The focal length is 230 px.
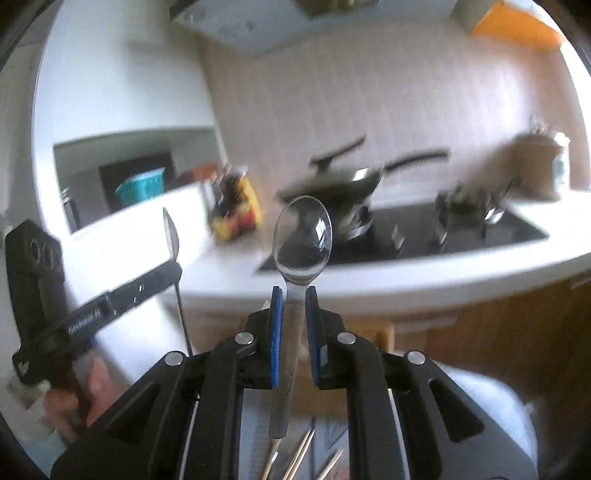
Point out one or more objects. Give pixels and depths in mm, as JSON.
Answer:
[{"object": "black hob", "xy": [425, 236], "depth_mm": 459}, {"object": "shiny spoon", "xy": [302, 240], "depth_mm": 137}]

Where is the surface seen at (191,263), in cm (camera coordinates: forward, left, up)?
(71.8, 35.3, -8.0)

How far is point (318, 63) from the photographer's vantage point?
2.330 feet

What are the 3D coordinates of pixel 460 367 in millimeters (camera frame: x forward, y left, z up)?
(359, -385, -295)

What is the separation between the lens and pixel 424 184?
769 millimetres

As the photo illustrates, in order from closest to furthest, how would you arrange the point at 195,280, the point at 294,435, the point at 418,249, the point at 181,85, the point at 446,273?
the point at 294,435 < the point at 446,273 < the point at 418,249 < the point at 195,280 < the point at 181,85

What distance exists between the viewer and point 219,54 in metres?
0.791

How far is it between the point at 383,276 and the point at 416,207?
0.420m

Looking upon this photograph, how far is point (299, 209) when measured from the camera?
143mm

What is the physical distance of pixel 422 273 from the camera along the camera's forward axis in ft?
1.119

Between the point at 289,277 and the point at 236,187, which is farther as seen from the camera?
the point at 236,187

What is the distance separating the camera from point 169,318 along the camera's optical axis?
621 mm

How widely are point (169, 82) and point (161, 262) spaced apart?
0.711 m

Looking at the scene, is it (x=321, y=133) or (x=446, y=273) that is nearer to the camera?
(x=446, y=273)

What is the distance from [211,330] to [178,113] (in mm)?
800

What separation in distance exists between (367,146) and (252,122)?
50.4 cm

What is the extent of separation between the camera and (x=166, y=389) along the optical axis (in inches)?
1.93

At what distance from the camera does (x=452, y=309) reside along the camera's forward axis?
1.063 ft
